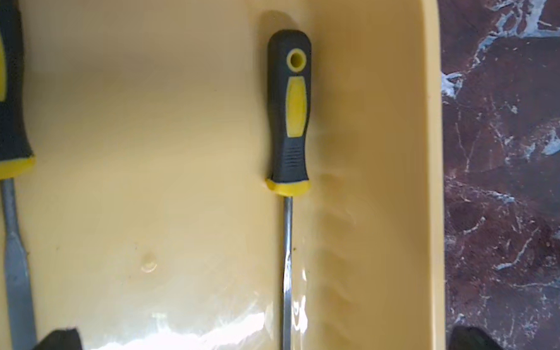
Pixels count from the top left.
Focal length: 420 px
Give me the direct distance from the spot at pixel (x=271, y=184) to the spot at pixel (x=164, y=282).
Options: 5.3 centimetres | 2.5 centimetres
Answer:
5.3 centimetres
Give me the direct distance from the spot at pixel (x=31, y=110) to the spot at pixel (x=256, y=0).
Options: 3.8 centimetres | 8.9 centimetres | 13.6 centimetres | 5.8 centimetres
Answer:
8.9 centimetres
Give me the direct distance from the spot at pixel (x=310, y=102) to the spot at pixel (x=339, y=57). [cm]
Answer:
2.0 centimetres
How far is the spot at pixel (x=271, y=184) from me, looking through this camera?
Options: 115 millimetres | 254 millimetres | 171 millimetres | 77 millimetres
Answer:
171 millimetres
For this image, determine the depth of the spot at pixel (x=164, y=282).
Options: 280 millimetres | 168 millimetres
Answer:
168 millimetres
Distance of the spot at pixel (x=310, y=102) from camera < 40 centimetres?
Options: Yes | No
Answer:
Yes
